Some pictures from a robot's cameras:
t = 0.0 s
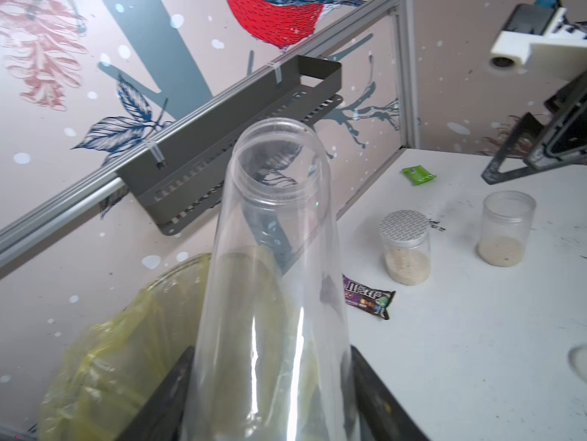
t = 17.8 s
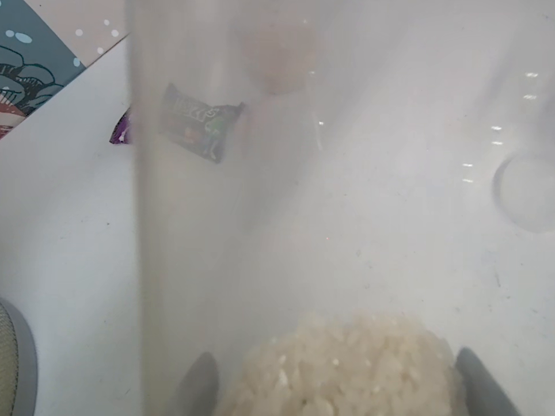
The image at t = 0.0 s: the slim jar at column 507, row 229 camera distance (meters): 0.449
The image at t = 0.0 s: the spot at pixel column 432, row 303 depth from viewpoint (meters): 0.496
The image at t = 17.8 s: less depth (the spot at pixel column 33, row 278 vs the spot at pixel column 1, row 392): spot at pixel column 1, row 392
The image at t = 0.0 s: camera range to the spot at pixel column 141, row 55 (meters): 0.381
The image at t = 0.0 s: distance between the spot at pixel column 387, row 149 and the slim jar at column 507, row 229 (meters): 0.498
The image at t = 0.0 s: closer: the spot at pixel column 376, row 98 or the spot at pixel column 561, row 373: spot at pixel column 561, row 373
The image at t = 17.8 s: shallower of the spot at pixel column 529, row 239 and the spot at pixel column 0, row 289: spot at pixel column 529, row 239
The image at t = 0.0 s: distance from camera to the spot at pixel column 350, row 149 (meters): 0.773
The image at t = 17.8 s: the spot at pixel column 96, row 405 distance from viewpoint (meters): 0.289
